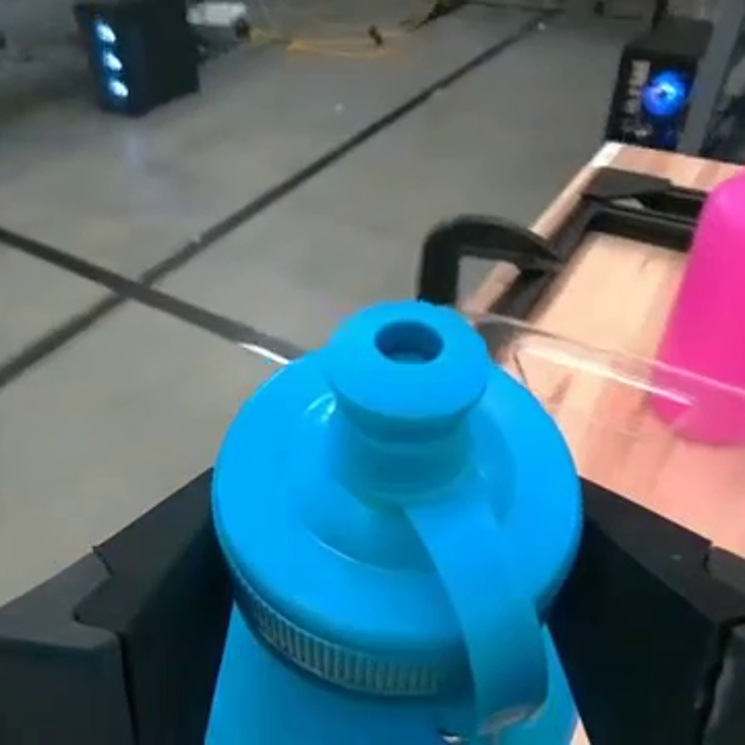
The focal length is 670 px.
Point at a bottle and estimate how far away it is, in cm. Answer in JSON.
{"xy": [396, 510], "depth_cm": 7.3}
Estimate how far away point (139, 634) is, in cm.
6.2
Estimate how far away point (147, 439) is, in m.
1.615
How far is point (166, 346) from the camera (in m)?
1.888
